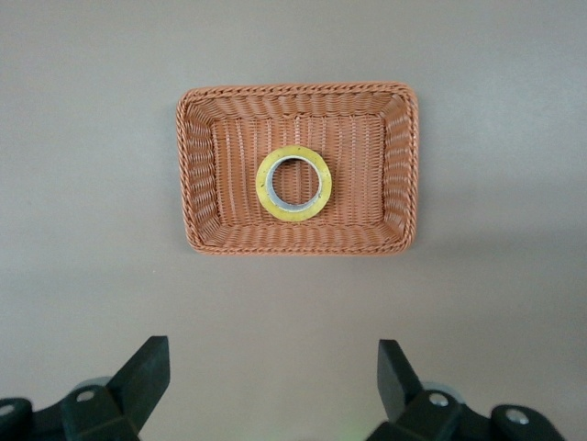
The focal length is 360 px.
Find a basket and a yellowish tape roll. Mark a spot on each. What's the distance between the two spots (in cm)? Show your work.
Basket: at (359, 124), depth ≈ 55.3 cm
Yellowish tape roll: at (286, 211), depth ≈ 53.4 cm
Gap in the image plane ≈ 17.7 cm
Depth gap = 55.3 − 53.4 = 1.9 cm
Distance = √(gap in the image plane² + depth gap²) = √(17.7² + 1.9²) = 17.8 cm
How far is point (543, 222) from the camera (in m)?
0.57
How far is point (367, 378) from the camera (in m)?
0.63
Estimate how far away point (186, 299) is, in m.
0.63
